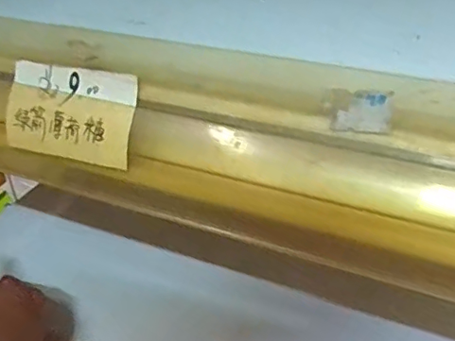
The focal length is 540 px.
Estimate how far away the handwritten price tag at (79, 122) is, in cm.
19.1
